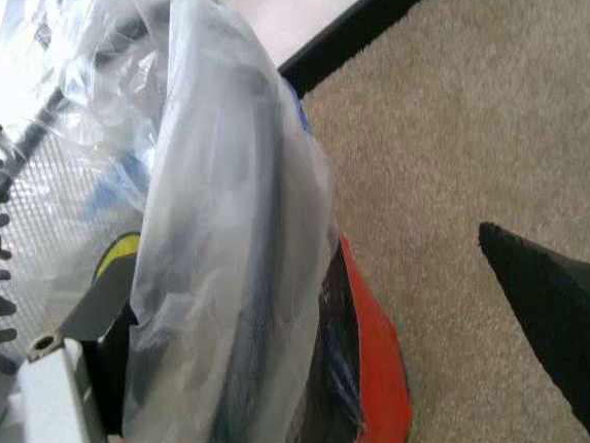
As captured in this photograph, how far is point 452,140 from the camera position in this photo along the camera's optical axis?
35.3cm

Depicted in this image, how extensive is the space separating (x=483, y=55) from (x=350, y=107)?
0.157 meters

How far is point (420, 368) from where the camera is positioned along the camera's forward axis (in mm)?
299

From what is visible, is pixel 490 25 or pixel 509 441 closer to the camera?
pixel 509 441

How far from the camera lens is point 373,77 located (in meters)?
0.432

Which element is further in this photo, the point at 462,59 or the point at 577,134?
the point at 462,59

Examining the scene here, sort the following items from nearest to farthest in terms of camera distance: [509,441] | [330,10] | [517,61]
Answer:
[509,441] → [517,61] → [330,10]

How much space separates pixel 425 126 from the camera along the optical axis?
1.226ft

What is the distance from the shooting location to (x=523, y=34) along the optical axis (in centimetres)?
34.8

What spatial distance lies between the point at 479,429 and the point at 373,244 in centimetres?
15.9

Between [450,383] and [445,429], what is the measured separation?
2.8 centimetres

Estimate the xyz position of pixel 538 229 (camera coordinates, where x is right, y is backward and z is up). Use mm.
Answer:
(215, -287, -5)

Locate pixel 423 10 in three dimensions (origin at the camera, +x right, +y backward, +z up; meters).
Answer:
(0.165, -0.423, 0.202)

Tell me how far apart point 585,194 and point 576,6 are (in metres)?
0.159

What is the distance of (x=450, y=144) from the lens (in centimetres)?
35.2

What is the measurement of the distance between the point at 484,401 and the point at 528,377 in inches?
1.44

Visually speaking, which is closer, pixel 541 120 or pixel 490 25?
pixel 541 120

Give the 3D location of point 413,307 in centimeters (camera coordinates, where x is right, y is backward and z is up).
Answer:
(11.5, -32.0, -6.3)

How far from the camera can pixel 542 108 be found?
1.036 ft

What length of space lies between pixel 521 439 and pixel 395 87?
302 mm

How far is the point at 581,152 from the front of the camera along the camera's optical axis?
28.8cm

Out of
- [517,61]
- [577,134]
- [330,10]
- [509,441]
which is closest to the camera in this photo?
[509,441]

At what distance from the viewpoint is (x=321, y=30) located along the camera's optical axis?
43.2 centimetres
